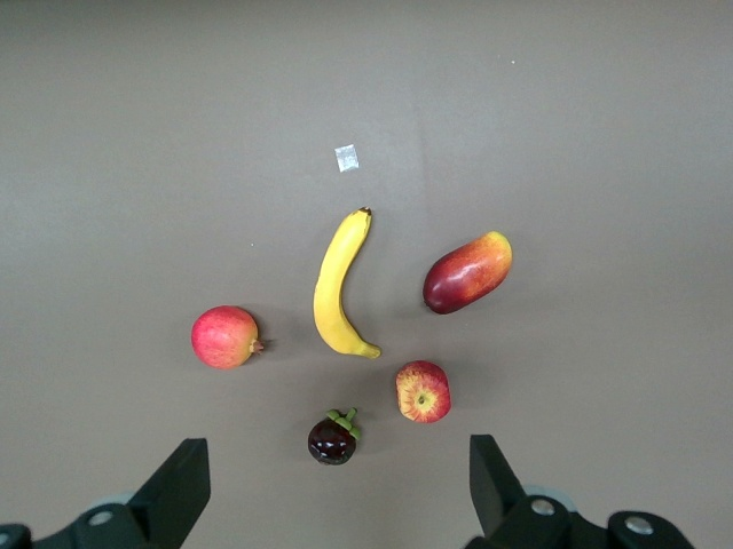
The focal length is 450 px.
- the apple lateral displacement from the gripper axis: right: 7.2 cm
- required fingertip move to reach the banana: left: 2.9 cm, up: 2.0 cm, forward: 38.3 cm
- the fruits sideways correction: left: 3.8 cm
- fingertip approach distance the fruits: 36.9 cm
